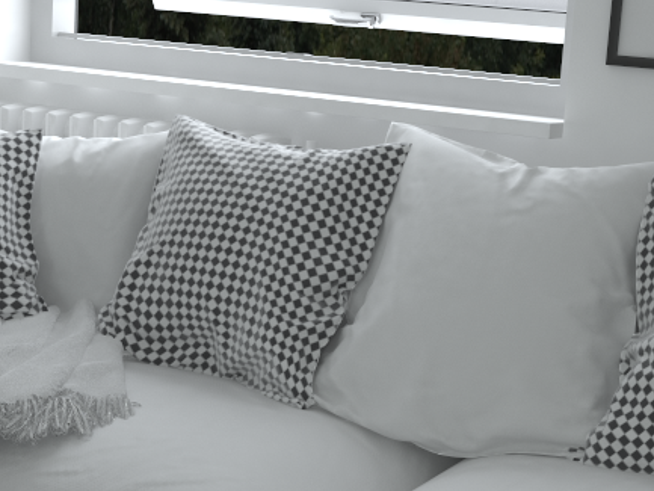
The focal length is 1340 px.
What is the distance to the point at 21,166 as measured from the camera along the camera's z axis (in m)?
2.54

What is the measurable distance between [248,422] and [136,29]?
6.64 metres

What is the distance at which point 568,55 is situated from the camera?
2673 millimetres

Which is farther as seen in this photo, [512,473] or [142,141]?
[142,141]

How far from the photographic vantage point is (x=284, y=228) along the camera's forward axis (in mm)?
2284

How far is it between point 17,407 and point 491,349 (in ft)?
2.28

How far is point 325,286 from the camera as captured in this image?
7.42 feet

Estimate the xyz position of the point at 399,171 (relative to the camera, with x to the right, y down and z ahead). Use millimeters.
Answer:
(127, -129, 2341)

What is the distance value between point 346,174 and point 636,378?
0.67m

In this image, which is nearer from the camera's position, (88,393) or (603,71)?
(88,393)

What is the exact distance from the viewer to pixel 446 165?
7.41 ft

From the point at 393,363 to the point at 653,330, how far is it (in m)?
0.41

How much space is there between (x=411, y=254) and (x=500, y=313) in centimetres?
21

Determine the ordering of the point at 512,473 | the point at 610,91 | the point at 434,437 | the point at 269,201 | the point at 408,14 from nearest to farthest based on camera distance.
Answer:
the point at 512,473
the point at 434,437
the point at 269,201
the point at 610,91
the point at 408,14

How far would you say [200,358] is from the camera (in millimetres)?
2363

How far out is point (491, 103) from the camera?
277 centimetres

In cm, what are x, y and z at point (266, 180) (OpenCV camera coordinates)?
(-10, -11, 236)

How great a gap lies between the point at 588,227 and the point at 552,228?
0.19ft

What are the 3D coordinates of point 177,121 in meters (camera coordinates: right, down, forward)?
(-0.28, -0.23, 2.61)

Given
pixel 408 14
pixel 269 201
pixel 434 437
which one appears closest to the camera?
pixel 434 437

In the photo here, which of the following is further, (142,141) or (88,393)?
(142,141)

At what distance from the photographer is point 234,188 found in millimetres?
2370

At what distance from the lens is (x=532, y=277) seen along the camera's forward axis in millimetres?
2053
